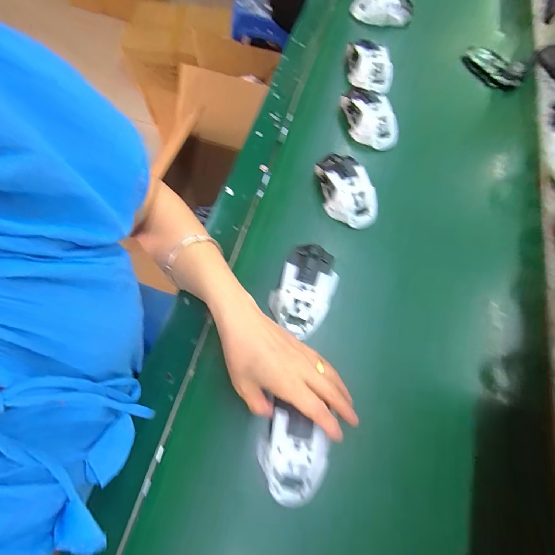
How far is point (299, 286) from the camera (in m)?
0.33
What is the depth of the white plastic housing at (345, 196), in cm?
40.0
